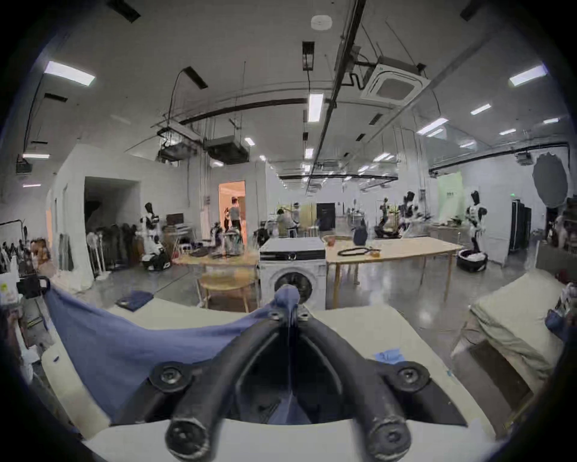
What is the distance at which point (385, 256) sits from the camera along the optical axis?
4.913 ft

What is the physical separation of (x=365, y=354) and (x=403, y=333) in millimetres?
261

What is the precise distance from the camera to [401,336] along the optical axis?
63.7cm

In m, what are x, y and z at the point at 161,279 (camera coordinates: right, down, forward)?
(-2.788, 1.052, 2.984)

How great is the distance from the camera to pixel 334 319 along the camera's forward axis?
35.75 inches

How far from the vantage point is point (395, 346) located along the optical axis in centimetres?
57.9

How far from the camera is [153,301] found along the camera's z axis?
988 millimetres

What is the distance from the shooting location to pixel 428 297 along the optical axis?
1.86 m

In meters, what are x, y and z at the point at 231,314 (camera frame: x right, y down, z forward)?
(-0.375, 0.549, 1.010)

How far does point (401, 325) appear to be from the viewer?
28.29 inches

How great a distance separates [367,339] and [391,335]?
0.13 metres

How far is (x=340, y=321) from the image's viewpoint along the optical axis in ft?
2.88

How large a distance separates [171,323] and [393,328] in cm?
128.9

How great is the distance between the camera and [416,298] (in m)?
1.91

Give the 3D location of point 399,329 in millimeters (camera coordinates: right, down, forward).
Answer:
(596, 525, 692)

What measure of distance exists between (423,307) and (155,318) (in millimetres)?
2843
